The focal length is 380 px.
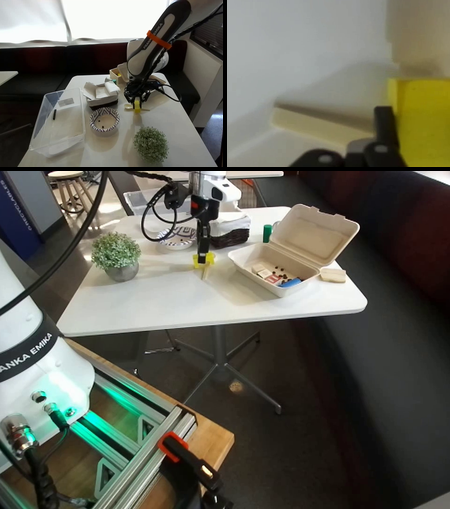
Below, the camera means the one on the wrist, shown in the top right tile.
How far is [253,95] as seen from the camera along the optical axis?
7.67 inches

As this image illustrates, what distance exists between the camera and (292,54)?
7.51 inches

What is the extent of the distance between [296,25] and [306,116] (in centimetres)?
4.6

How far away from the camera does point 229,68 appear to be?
7.60 inches

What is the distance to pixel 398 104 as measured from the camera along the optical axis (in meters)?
0.157

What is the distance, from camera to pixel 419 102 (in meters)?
0.156

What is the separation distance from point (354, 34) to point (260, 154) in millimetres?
79

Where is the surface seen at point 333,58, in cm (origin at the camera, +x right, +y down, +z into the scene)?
(-0.2, -1.2, 19.0)

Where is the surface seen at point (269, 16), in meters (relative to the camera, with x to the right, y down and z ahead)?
(-0.034, -0.033, 0.188)

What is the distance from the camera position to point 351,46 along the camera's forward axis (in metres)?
0.189

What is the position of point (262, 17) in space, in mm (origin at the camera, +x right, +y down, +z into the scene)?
(-37, -32, 188)

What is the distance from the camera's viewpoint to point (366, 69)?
0.190 meters

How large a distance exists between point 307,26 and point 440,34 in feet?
0.215

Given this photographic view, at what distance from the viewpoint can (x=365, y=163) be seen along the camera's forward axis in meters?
0.120

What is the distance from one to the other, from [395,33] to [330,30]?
0.032 m

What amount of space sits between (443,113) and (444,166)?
0.022 m

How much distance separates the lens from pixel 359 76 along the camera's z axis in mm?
191
